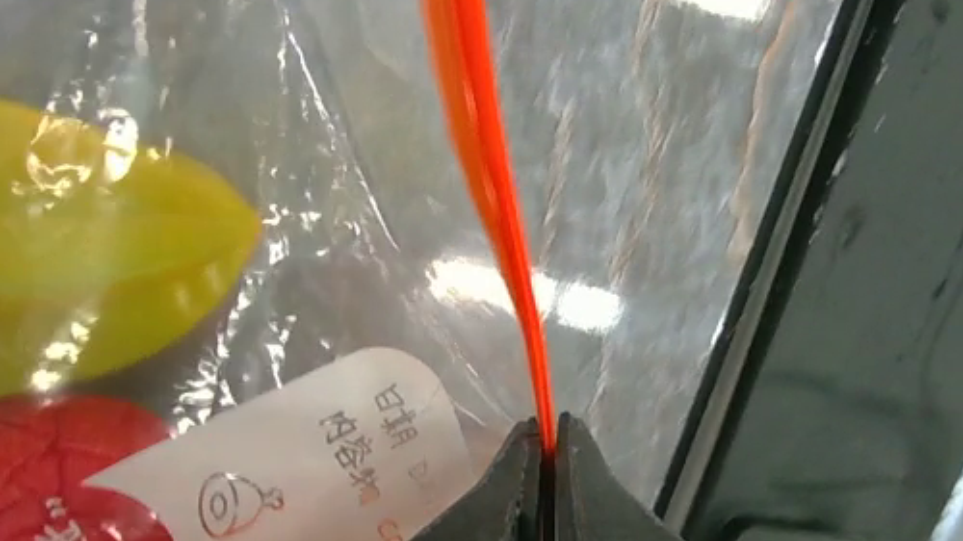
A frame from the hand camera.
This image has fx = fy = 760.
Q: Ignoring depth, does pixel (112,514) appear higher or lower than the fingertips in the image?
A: lower
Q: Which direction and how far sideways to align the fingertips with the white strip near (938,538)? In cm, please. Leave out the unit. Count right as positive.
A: +16.6
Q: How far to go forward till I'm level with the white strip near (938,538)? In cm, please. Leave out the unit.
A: 6.1
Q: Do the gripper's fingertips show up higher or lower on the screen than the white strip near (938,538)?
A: higher
